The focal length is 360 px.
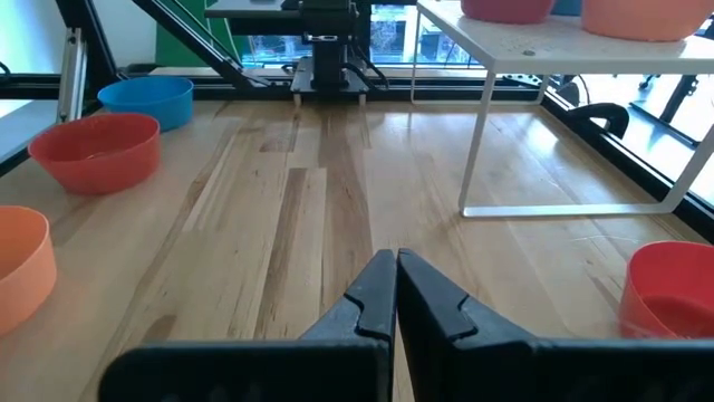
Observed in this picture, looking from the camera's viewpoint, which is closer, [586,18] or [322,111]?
[586,18]

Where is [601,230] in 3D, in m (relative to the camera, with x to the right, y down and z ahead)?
(0.229, 0.028, 0.347)

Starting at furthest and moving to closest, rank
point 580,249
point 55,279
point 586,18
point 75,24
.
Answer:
point 75,24 > point 586,18 > point 580,249 > point 55,279

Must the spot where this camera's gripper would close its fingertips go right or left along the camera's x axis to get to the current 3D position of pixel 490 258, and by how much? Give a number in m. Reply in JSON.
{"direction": "right", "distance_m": 0.099}

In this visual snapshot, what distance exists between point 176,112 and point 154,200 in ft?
0.585

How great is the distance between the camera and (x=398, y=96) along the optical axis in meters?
0.613

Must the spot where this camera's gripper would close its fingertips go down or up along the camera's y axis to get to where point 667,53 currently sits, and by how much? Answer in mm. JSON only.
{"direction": "up", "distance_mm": 140}

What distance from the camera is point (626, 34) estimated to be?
326mm

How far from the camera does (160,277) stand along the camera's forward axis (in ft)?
0.946

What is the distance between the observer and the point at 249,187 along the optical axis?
1.299 ft

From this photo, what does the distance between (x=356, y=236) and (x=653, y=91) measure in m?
3.485

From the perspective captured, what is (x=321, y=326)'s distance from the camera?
6.3 cm

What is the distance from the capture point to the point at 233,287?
11.08 inches

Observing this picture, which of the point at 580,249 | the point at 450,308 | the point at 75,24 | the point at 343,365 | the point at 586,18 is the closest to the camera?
the point at 343,365

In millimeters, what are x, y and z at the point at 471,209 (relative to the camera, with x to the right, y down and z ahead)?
(108, 8, 367)

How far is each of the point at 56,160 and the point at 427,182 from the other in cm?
40.7

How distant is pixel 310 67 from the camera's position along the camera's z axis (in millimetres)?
659

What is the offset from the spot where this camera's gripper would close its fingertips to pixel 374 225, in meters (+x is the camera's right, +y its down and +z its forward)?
(0.000, 0.004, 0.239)

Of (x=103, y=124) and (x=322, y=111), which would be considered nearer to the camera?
(x=103, y=124)

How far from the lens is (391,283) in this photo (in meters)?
0.081

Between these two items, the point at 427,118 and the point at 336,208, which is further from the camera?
the point at 427,118

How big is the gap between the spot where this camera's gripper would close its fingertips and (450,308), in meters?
0.040

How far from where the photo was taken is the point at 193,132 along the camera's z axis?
1.643ft

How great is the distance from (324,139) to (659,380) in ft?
1.565

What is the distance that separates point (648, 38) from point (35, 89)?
824 mm

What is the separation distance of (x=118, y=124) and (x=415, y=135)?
37.5 centimetres

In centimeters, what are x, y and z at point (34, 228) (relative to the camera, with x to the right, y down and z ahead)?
(-25.4, 2.0, 27.7)
